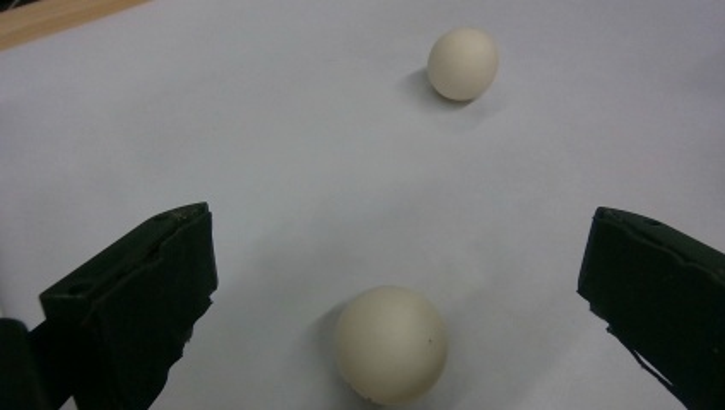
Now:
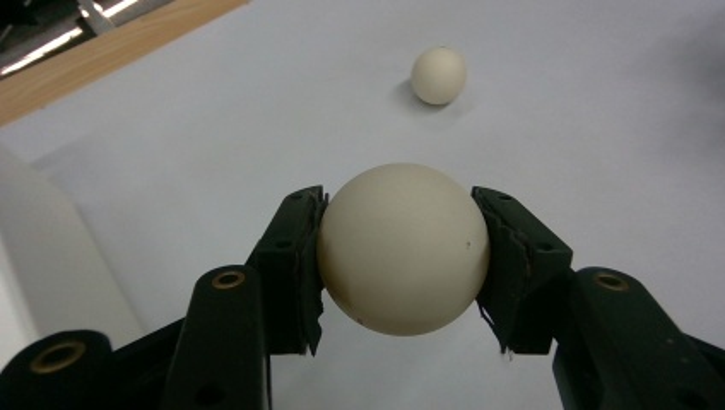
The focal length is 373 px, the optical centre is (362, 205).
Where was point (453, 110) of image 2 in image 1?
[478, 109]
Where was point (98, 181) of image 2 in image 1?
[18, 157]
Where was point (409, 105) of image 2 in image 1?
[422, 98]
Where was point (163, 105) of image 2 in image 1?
[121, 72]
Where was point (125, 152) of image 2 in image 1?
[62, 124]
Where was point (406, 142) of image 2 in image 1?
[414, 143]
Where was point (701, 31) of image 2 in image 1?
out of view
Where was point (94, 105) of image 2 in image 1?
[38, 64]
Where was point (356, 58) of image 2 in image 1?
[363, 40]
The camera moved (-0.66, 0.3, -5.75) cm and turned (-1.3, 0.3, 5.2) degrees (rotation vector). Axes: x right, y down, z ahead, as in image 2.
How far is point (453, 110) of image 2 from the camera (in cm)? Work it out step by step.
Match in image 1: (478, 109)
Lens distortion: small
With the camera's turn undone = (478, 109) rotated by (1.3, -0.3, -5.2) degrees = (467, 90)
Shift in y = 90 - 110 = -20 px
Pixels from centre = 90 - 205 = -115 px
Depth = (focal length × move down - pixels from centre × move ahead) / shift = (373 × 0.3 - (-115) × (-5.75)) / (-20) = (111.9 - 661.25) / (-20) = -549.35 / (-20) = 27.5 cm
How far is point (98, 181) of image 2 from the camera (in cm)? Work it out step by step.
Match in image 1: (18, 157)
Lens distortion: small
With the camera's turn undone = (18, 157) rotated by (1.3, -0.3, -5.2) degrees = (10, 180)
Shift in x = 10 - 98 = -88 px
Pixels from centre = 10 - 362 = -352 px
Depth = (focal length × move right - pixels from centre × move ahead) / shift = (373 × (-0.66) - (-352) × (-5.75)) / (-88) = (-246.18 - 2024) / (-88) = -2270.18 / (-88) = 25.8 cm
